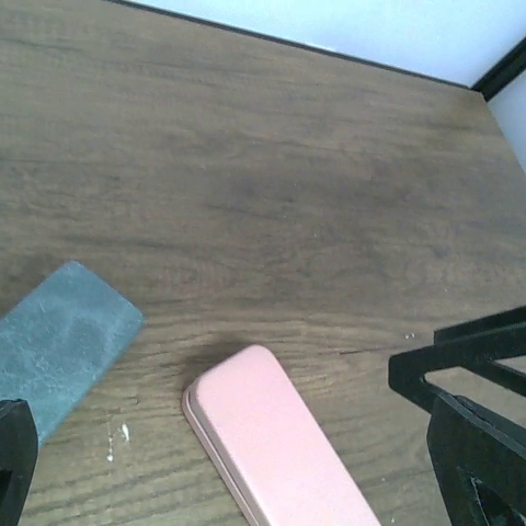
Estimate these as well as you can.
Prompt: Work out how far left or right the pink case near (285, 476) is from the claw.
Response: right by 3.4cm

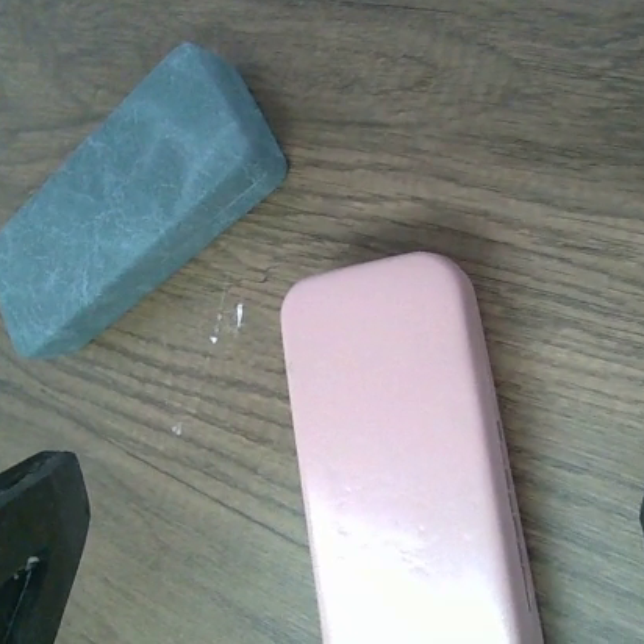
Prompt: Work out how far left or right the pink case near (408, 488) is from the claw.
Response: right by 1.5cm

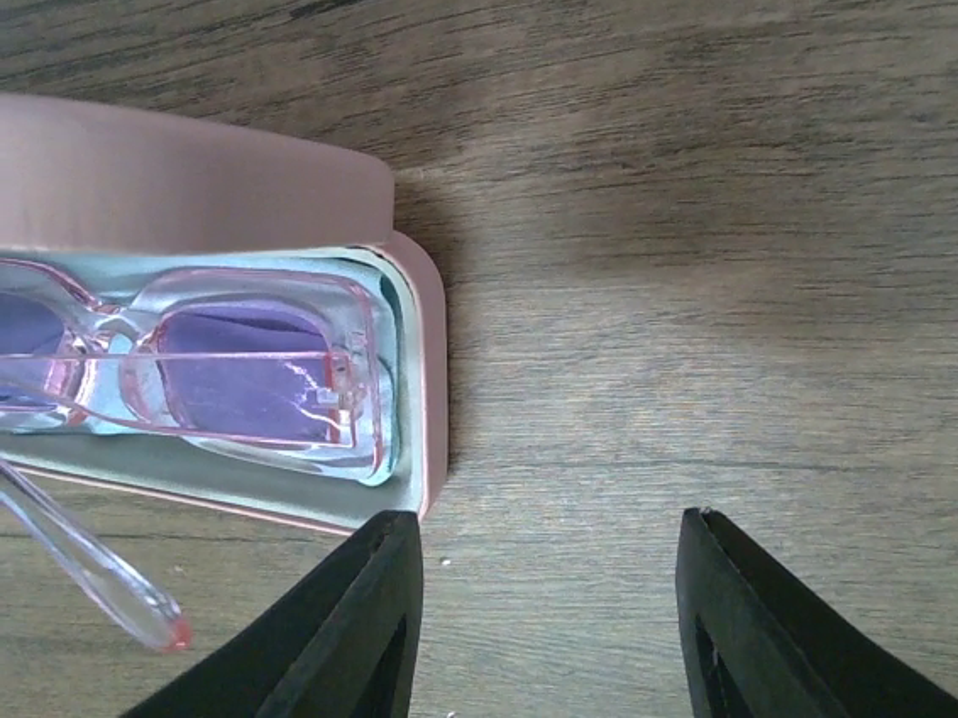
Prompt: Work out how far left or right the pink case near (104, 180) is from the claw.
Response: left by 4.3cm

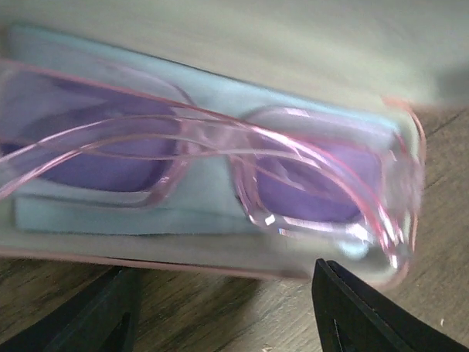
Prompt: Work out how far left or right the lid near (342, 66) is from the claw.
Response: right by 5.3cm

